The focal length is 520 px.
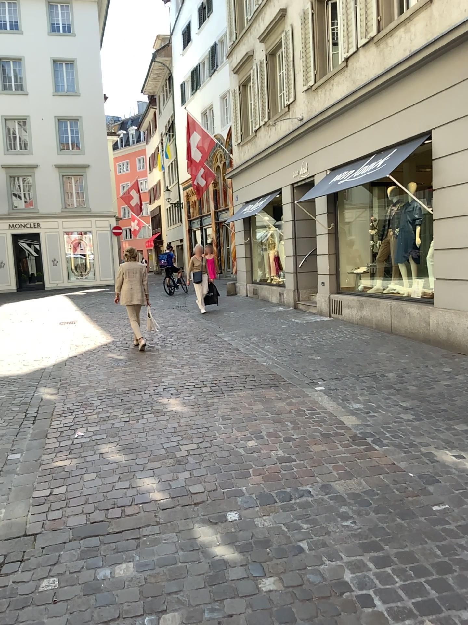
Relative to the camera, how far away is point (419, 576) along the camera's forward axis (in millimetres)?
2363

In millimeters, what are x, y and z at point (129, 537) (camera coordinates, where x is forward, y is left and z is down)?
(2816, 572, 1223)

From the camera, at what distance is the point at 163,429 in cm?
439

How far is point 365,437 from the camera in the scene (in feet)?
13.4

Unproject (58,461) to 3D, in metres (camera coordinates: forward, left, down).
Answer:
(3.88, 1.32, 1.12)

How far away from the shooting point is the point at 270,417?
4590 millimetres

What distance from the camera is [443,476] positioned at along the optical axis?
3.38 m

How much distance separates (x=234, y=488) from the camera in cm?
329

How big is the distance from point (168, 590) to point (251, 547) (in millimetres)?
491

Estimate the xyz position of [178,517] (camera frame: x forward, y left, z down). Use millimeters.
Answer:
(2979, 326, 1182)

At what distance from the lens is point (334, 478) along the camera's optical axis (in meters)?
3.37

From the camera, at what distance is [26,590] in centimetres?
241

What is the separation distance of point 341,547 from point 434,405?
8.44 ft

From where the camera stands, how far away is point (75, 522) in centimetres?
301
